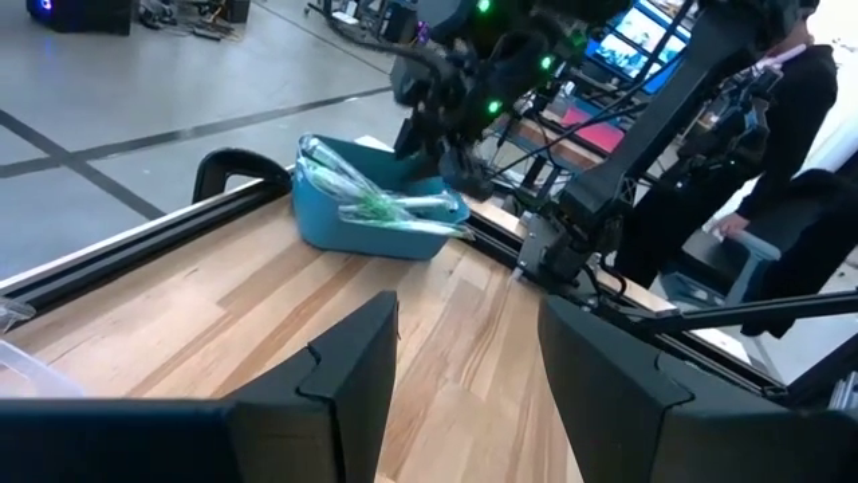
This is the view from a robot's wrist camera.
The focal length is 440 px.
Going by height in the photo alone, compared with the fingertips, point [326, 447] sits lower.
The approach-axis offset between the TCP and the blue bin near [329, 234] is 0.348m.
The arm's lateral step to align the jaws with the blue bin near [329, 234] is 0.122m to the left.
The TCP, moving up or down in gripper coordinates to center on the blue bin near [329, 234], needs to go 0.094m down.
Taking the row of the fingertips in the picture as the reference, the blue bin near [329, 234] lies above it.
